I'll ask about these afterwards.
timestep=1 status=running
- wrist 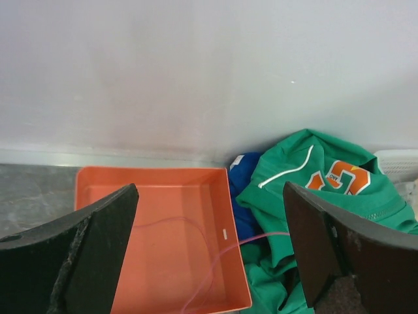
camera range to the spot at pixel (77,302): 84 millimetres
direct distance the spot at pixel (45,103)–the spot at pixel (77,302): 279 millimetres
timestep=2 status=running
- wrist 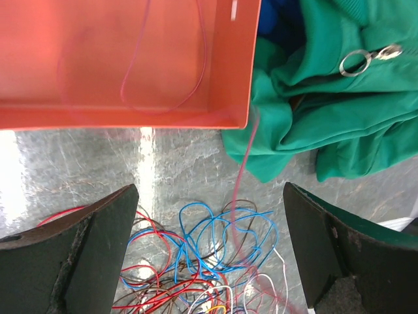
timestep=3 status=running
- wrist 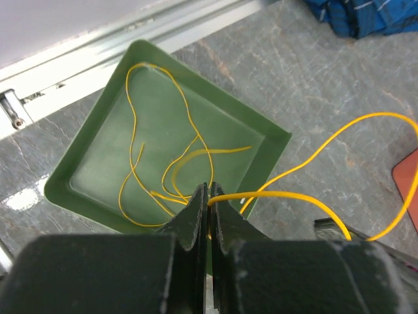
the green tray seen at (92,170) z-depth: 295 millimetres
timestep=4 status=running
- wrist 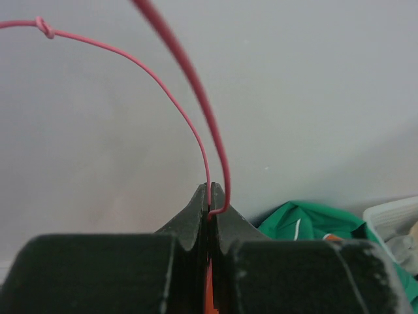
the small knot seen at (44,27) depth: 138 millimetres
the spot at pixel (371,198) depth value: 494 millimetres
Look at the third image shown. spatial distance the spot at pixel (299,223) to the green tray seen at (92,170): 288 millimetres
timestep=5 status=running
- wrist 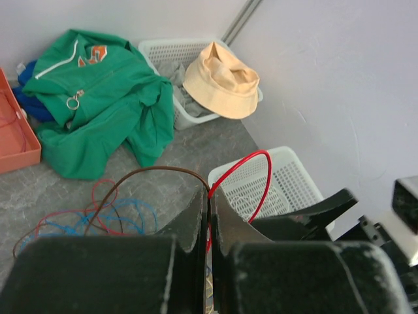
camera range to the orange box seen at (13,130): 487 millimetres
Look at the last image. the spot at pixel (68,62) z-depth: 513 millimetres
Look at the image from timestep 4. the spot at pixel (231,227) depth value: 83 millimetres
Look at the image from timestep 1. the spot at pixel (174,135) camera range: 389 millimetres
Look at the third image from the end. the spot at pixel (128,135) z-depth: 305 millimetres
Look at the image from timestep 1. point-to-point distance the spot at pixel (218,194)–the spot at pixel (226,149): 92 millimetres
